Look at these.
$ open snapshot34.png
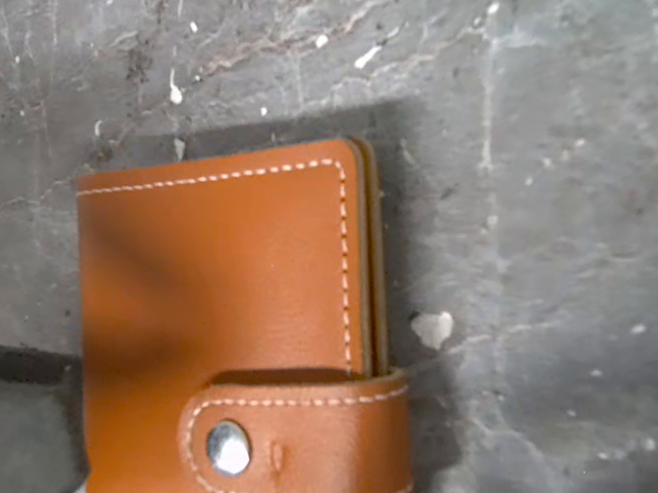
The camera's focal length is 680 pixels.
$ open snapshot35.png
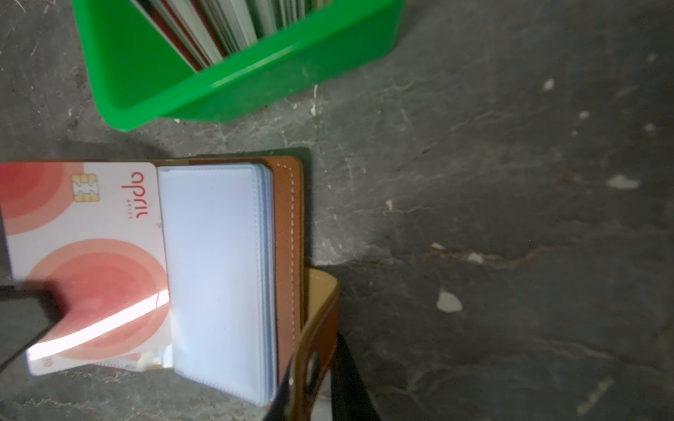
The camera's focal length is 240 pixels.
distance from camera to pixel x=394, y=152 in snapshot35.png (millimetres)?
It's about 82 mm away.
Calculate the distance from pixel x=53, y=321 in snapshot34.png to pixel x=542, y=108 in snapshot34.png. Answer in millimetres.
Roughly 140 mm in a straight line.
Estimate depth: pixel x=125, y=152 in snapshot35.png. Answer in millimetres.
It's roughly 127 mm from the lens.
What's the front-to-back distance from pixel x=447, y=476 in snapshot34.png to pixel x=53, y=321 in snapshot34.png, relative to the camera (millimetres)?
About 65 mm further away.
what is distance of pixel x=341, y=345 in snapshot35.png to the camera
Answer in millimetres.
It's roughly 84 mm from the lens.
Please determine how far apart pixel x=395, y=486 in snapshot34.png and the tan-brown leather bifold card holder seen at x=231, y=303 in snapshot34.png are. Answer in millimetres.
Just about 44 mm.
